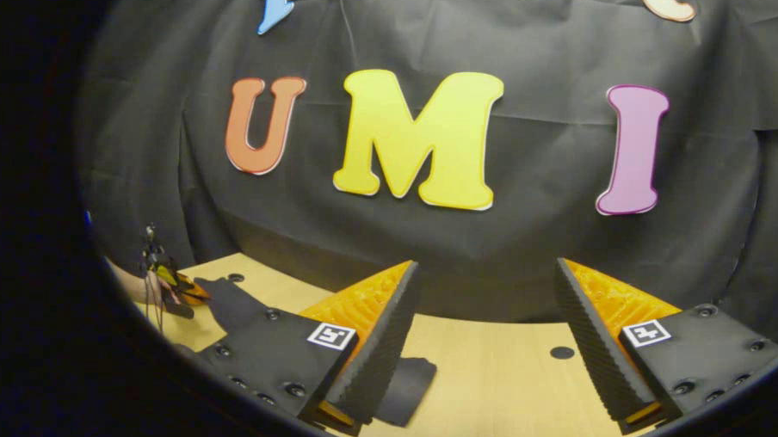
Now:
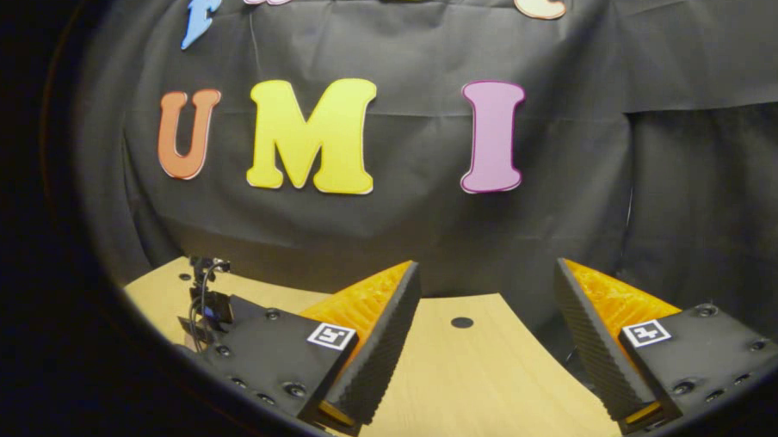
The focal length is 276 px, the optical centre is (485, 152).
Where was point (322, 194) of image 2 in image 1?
[427, 207]
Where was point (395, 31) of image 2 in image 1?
[517, 23]
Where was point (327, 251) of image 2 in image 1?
[423, 270]
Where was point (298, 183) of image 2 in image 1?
[398, 192]
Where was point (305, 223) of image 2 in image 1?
[402, 237]
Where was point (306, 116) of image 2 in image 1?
[415, 113]
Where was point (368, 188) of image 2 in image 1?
[487, 204]
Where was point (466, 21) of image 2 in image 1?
[596, 18]
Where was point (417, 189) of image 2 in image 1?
[547, 208]
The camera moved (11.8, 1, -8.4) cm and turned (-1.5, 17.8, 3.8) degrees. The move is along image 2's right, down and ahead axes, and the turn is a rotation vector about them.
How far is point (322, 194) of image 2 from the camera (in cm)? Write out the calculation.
In image 1: (427, 207)
Lens distortion: too large to triangulate
Estimated depth: about 56.0 cm
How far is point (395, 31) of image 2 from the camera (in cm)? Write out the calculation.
In image 1: (517, 23)
Lens distortion: too large to triangulate
Estimated depth: about 63.4 cm
